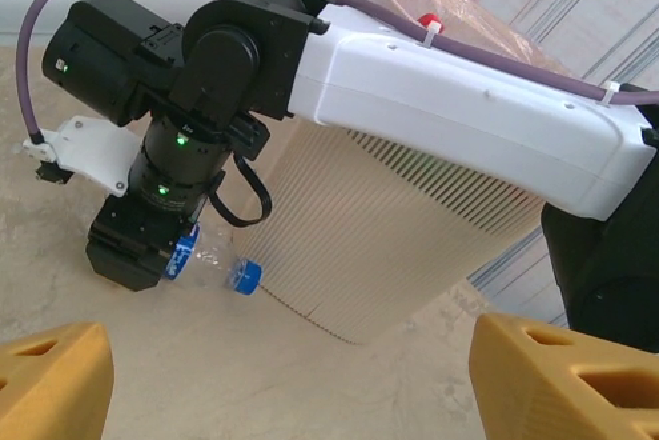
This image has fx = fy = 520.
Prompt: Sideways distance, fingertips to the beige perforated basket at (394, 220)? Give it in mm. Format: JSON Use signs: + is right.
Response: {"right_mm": 93}

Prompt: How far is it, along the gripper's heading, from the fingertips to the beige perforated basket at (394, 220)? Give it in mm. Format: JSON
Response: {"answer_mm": 302}

